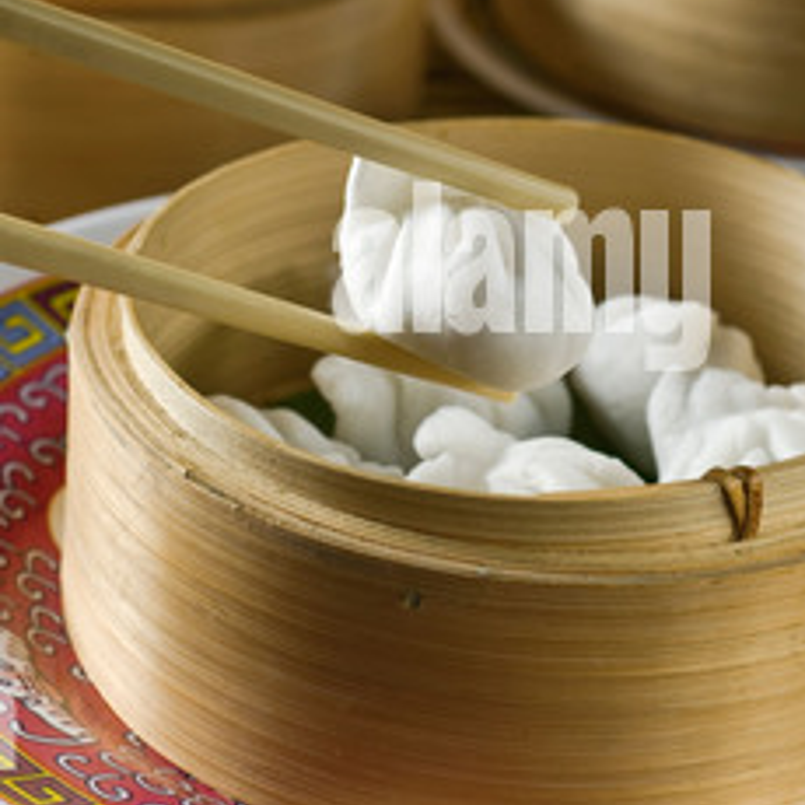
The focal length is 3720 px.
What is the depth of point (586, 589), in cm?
59.0
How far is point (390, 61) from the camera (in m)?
0.880
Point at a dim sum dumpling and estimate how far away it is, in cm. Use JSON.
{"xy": [460, 278], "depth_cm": 61.3}
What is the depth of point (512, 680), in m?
0.598
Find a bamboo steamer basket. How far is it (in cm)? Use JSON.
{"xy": [540, 589], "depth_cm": 58.9}
